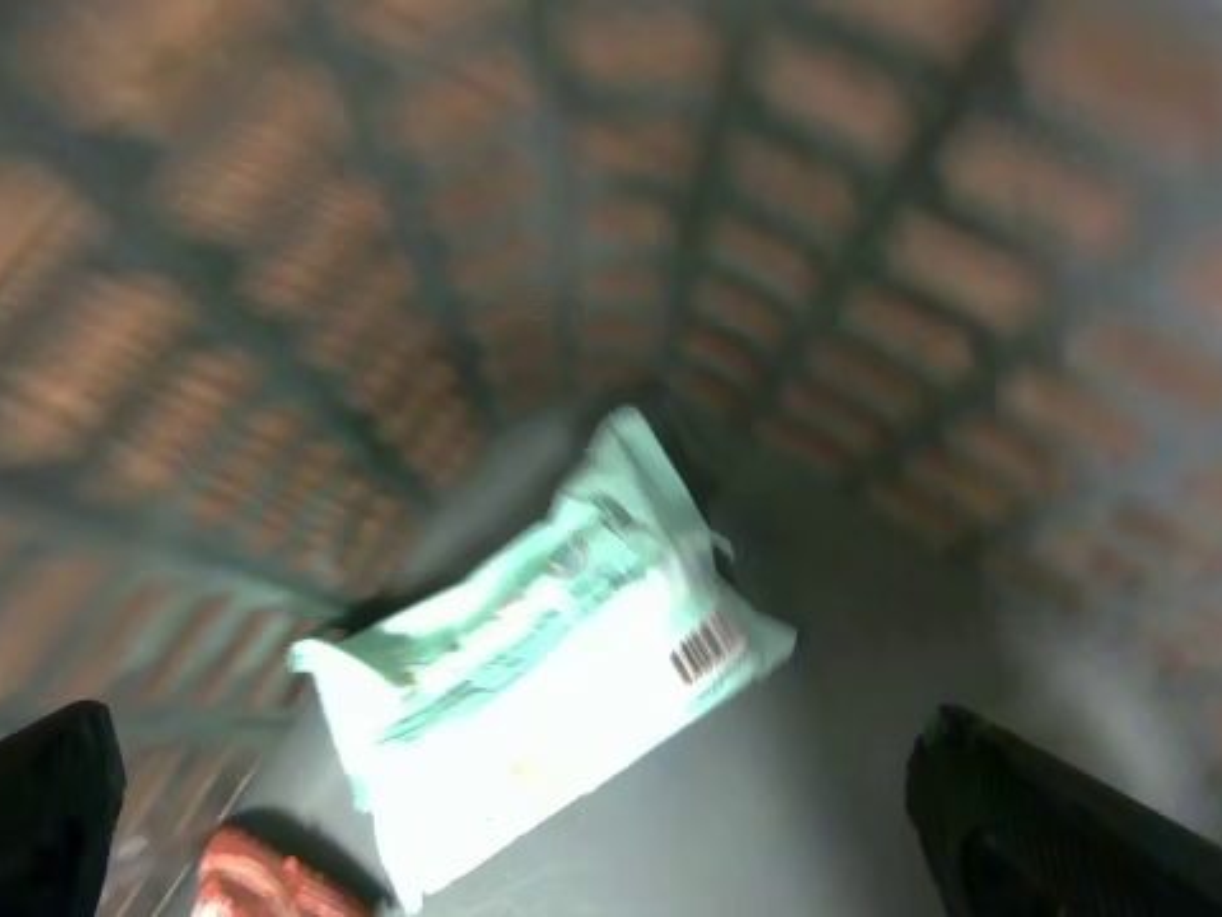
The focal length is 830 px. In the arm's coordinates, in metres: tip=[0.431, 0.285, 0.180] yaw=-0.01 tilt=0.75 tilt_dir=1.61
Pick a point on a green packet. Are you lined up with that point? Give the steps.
Green packet: at (502, 696)
Going straight down, the gripper lands at: (528, 727)
Offset right in the image ≈ -0.007 m
Offset up in the image ≈ 0.008 m
Image right, in the arm's axes = (cos(yaw), sin(yaw)) = (cos(-0.01), sin(-0.01)) = (1.000, -0.010)
Image up, in the arm's axes = (-sin(yaw), cos(yaw)) = (0.010, 1.000)
Move = offset right × image right + offset up × image up = -0.007 × (1.000, -0.010) + 0.008 × (0.010, 1.000) = (-0.007, 0.008) m
Goal = tip + move = (0.431, 0.285) + (-0.007, 0.008) = (0.424, 0.293) m
Length of the move = √((-0.007)² + 0.008²) = 0.011 m
Lined up (within 0.02 m)? 0.011 < 0.02, so yes
